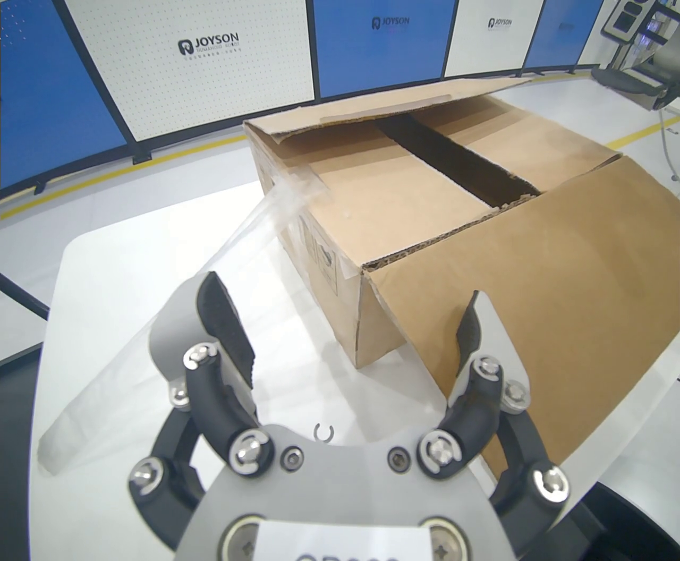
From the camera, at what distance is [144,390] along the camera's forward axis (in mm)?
257

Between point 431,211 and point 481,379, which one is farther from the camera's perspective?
point 431,211

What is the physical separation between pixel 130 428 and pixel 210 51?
2370 mm

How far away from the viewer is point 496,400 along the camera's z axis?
2.95 inches

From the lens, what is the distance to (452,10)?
222.8cm

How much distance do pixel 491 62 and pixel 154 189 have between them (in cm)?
384.0

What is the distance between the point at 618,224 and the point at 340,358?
26.2 cm

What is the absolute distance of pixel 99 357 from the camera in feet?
0.908

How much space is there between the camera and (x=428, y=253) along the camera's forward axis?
5.61 inches

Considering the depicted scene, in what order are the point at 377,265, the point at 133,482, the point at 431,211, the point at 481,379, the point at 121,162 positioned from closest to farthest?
the point at 133,482 < the point at 481,379 < the point at 377,265 < the point at 431,211 < the point at 121,162

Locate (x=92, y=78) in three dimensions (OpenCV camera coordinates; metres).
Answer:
(-1.608, -1.283, 1.430)

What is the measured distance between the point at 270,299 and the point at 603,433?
38.3 centimetres

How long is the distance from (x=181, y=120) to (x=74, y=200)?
92.4 cm

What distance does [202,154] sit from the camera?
1.877 metres

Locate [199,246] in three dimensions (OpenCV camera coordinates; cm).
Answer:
(-22.4, -5.4, 38.1)

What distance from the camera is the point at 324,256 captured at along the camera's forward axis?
0.187m

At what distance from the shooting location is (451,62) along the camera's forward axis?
2.625 meters

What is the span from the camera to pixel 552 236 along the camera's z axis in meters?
0.157

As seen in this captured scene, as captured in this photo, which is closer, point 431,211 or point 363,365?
point 431,211

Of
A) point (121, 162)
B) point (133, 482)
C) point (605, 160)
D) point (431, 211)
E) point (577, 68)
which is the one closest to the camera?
point (133, 482)

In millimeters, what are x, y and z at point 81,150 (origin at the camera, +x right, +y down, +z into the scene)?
(-1871, -923, 1639)

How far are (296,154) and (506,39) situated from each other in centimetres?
417.6

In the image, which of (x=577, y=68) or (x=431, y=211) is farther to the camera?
(x=577, y=68)
